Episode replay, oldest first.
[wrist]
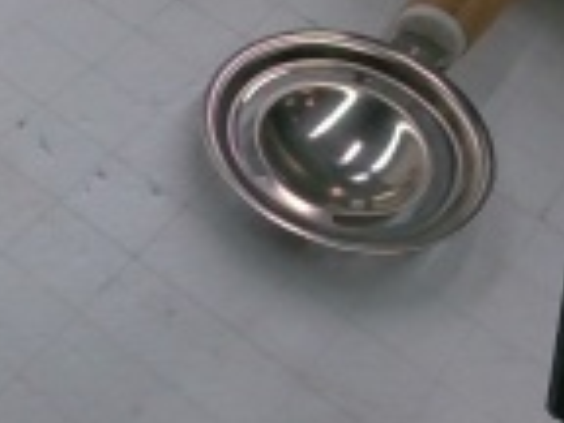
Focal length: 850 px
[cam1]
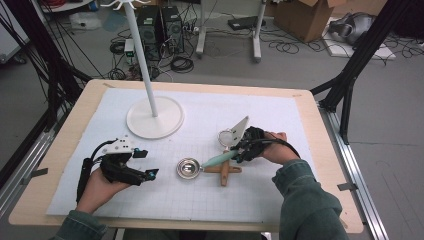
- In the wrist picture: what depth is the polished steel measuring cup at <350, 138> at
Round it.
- 22 cm
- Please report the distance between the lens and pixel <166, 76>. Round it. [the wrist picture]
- 23 cm
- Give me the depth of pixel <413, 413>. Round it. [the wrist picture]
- 19 cm
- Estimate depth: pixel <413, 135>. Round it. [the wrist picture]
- 22 cm
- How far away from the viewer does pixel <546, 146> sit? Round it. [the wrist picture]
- 24 cm
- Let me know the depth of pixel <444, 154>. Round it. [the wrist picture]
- 22 cm
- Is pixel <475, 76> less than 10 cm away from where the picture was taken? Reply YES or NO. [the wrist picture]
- NO
